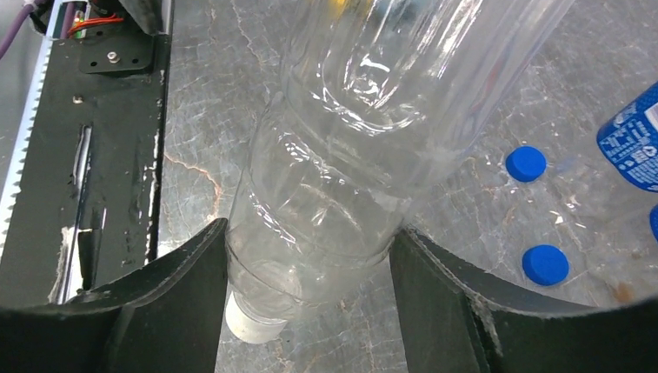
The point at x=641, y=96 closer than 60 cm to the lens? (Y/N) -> Y
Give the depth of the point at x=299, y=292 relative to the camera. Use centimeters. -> about 13.4 cm
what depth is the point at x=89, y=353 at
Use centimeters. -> about 5.2 cm
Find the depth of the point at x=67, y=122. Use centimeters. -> about 33.3 cm
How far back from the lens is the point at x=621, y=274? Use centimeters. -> about 30.1 cm
